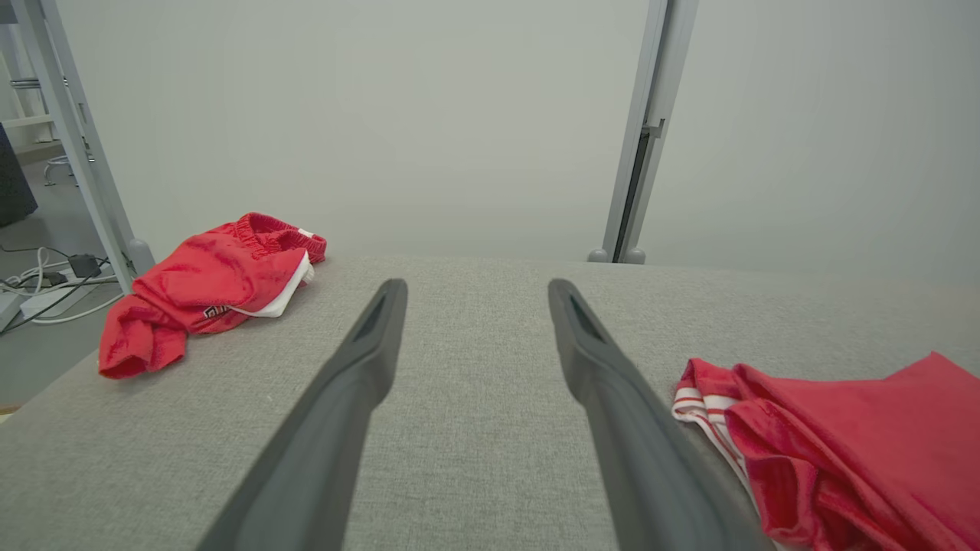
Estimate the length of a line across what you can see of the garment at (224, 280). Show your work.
True size ≈ 22.5 cm
Endpoints: (102, 335), (322, 237)
Size in the image = √((322 − 102)² + (335 − 237)²) = 241 px
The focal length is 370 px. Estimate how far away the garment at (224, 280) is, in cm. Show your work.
Distance = focal length × true size / size in the image = 370 × 22.5 / 241 = 34.5 cm
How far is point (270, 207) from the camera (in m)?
0.76
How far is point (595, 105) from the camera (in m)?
0.66
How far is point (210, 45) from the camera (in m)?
0.62
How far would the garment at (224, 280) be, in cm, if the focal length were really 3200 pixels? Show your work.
Distance = focal length × true size / size in the image = 3200 × 22.5 / 241 = 298.8 cm
